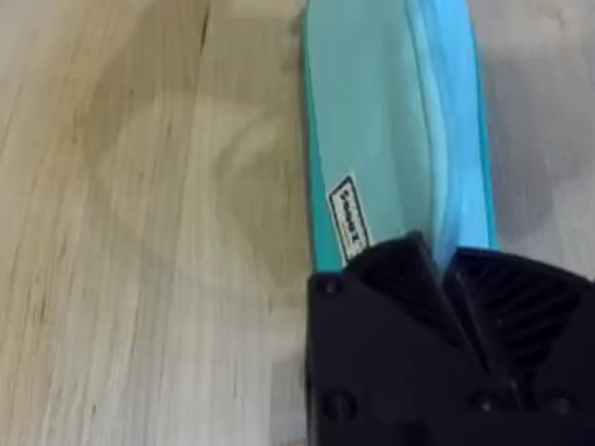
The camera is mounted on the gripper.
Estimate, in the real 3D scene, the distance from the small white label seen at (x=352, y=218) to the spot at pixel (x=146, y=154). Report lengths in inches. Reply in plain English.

The distance of the small white label seen at (x=352, y=218) from the spot at pixel (x=146, y=154) is about 5 inches.

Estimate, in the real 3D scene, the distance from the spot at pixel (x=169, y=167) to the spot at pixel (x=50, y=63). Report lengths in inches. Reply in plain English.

The distance of the spot at pixel (x=169, y=167) from the spot at pixel (x=50, y=63) is about 4 inches.

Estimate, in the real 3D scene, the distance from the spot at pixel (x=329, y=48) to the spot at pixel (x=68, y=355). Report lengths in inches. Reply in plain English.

The distance of the spot at pixel (x=329, y=48) from the spot at pixel (x=68, y=355) is about 7 inches.

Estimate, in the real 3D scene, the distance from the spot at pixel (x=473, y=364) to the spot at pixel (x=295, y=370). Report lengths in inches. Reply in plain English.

The distance of the spot at pixel (x=473, y=364) from the spot at pixel (x=295, y=370) is about 6 inches.

